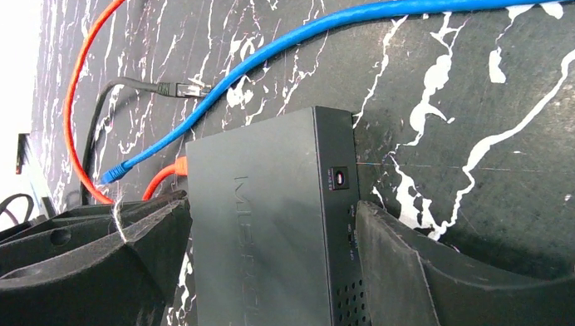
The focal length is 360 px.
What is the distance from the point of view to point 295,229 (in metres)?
0.148

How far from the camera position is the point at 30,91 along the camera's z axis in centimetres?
67.4

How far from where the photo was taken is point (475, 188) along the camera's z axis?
12.2 centimetres

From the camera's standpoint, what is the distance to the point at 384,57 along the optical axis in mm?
146

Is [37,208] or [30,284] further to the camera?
[37,208]

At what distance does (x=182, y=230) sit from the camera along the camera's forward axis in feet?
0.456

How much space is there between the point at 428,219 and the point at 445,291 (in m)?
0.072

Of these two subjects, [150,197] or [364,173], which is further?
[150,197]

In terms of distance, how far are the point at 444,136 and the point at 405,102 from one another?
21 mm

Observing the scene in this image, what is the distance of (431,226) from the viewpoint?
0.133 metres

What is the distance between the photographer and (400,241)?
0.314 feet

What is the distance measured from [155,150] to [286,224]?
0.517ft

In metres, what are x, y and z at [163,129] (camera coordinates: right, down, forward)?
(-0.098, -0.027, 0.285)

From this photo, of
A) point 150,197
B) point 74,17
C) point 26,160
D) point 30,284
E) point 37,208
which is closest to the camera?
point 30,284

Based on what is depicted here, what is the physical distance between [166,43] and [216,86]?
89 millimetres

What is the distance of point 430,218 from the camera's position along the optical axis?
13.3 cm

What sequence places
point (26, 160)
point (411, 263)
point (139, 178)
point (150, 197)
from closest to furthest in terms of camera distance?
point (411, 263) → point (150, 197) → point (139, 178) → point (26, 160)

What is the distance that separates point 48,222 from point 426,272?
0.221 meters

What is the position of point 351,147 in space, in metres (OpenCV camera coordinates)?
(0.028, -0.007, 0.154)

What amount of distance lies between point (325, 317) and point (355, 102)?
0.089m

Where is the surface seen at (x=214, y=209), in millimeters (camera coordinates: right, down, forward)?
(-38, 24, 189)

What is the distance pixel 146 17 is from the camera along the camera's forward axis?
305 millimetres

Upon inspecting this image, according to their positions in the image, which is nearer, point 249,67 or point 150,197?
point 249,67
